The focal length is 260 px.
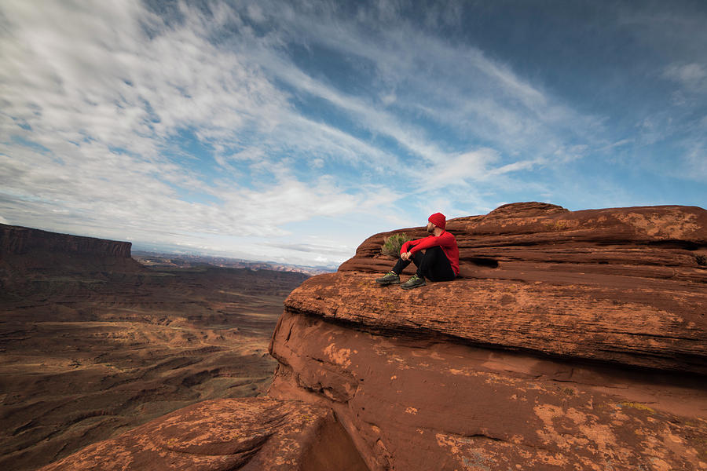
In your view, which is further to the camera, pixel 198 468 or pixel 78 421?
pixel 78 421

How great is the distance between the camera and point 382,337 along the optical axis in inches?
252

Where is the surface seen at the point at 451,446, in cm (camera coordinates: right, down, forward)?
(151, 326, 409)

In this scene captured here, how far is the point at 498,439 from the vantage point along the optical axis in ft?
13.2

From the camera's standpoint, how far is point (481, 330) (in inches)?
207

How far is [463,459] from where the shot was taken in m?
3.88

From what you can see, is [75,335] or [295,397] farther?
[75,335]

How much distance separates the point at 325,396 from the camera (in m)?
6.17

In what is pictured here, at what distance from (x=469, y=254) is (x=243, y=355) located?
3281 centimetres

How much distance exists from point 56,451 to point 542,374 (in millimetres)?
23540

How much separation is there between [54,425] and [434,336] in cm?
2432

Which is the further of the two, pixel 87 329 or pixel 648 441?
pixel 87 329

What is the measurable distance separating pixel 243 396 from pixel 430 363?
22606 millimetres

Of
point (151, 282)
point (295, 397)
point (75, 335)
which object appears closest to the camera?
point (295, 397)

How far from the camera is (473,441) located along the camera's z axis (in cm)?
410

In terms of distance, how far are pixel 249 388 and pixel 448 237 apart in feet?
80.8

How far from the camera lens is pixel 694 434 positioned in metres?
3.53

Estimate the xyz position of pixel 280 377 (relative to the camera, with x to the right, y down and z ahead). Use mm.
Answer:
(-2150, 4218, 7832)

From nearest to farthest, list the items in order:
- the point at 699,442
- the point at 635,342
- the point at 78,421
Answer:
the point at 699,442
the point at 635,342
the point at 78,421

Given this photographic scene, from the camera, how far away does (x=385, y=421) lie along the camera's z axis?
4.77 meters

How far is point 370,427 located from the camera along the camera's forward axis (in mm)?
4898

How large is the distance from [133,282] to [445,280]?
307 feet

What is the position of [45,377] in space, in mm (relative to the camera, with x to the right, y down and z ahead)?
(-24306, 11268, 20922)
